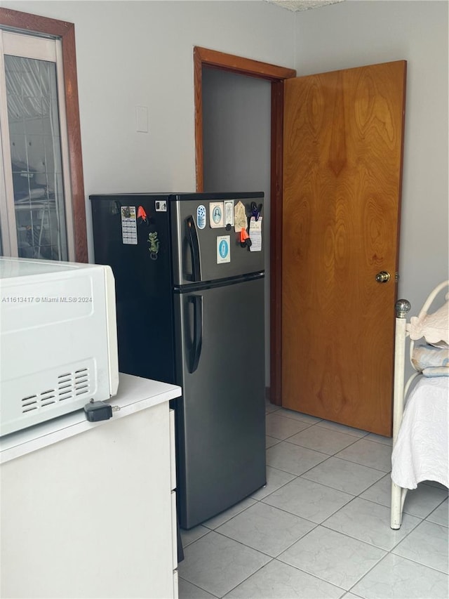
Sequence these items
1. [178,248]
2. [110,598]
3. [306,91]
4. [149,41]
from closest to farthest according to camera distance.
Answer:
[110,598] < [178,248] < [149,41] < [306,91]

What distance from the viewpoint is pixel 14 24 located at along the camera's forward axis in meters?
2.25

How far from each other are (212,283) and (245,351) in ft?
1.31

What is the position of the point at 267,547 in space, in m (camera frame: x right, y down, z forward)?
(0.17, 1.00, 2.40)

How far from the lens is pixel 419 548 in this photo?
7.77 feet

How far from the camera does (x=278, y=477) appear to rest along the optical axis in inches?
118

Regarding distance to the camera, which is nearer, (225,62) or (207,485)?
(207,485)

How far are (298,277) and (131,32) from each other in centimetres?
171

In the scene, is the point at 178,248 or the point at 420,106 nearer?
the point at 178,248

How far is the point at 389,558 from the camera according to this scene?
90.6 inches

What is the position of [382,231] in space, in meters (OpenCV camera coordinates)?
(0.87, -0.38, 3.29)

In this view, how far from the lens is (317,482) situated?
2936 millimetres

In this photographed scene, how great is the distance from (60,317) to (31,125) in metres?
1.29

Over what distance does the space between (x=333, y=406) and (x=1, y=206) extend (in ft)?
7.47

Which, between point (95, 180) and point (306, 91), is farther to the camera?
point (306, 91)

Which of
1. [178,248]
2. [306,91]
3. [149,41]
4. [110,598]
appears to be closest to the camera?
[110,598]

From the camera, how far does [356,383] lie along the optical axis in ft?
11.6

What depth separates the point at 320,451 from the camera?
3.28 metres

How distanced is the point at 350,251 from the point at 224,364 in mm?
1246

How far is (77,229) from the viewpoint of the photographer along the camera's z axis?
8.41 feet

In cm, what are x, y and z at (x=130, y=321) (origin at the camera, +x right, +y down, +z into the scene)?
(-41, 10, 256)

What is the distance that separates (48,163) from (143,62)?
2.30ft

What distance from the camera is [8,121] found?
2.32 meters
